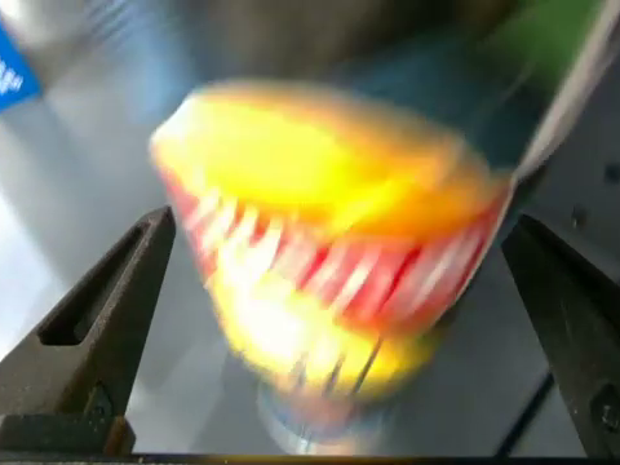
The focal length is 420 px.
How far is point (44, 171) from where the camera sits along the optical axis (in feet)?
0.963

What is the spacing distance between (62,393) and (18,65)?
1.139ft

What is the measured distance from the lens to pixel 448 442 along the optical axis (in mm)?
202

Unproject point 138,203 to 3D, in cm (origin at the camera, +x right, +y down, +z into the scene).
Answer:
(-11.1, -1.9, 27.3)

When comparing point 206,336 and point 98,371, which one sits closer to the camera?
point 98,371

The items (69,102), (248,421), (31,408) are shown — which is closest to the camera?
(31,408)

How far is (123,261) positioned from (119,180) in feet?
0.700

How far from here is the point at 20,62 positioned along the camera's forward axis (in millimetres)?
316

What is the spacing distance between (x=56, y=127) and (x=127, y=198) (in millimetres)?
101

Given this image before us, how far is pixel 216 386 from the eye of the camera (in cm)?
22.2

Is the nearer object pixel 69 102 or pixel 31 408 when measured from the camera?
pixel 31 408

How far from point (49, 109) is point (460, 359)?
346mm

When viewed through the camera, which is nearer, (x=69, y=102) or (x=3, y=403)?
(x=3, y=403)

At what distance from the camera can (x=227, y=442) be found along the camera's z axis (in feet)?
0.670

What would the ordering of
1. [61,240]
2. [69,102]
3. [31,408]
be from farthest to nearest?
[69,102] > [61,240] > [31,408]

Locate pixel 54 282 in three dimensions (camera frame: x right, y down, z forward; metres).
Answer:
(-0.150, 0.029, 0.247)

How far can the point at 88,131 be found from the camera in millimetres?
312

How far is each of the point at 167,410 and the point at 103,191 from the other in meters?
0.150

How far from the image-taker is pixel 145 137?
30.7cm

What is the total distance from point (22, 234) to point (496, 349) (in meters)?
0.295

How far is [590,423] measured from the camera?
83 mm

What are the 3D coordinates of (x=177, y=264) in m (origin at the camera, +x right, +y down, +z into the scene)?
(-0.085, 0.020, 0.272)

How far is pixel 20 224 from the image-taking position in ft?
0.890
